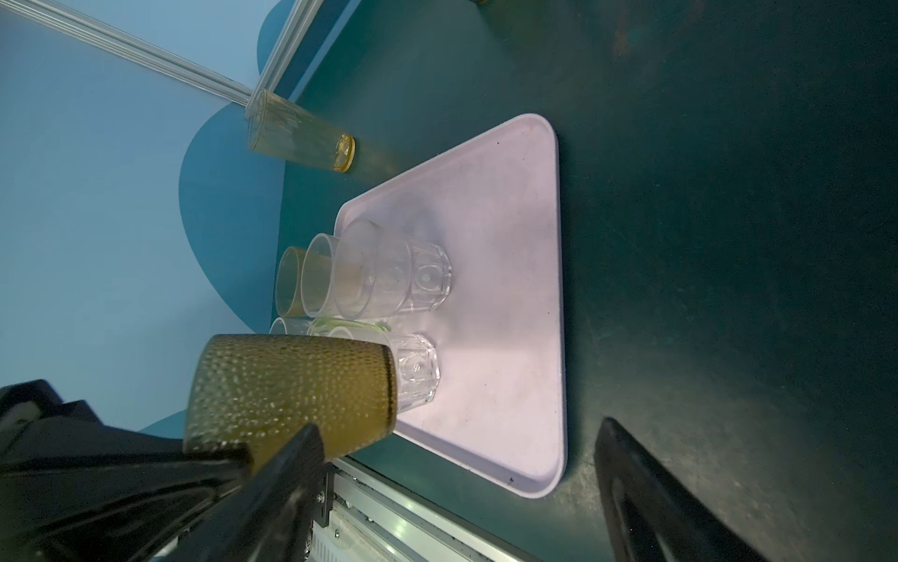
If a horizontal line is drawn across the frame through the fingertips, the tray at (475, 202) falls above it.
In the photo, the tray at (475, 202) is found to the right of the gripper.
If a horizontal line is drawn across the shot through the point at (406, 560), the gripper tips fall above it.
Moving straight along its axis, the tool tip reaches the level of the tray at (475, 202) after 23.6 cm.
